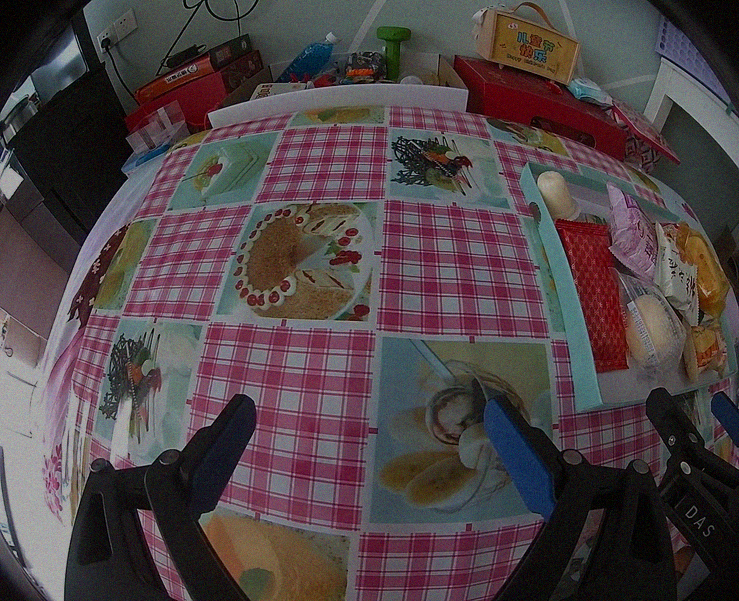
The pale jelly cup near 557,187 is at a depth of 18.5 cm.
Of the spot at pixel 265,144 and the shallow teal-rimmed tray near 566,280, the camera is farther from the spot at pixel 265,144.
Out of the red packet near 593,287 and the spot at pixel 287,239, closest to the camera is the red packet near 593,287.
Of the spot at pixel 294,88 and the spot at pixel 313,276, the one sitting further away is the spot at pixel 294,88.
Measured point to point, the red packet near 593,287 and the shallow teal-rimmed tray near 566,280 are 2.6 cm apart.
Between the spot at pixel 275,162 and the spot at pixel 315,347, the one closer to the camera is the spot at pixel 315,347.
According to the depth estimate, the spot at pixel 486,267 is 20.0 cm from the camera.
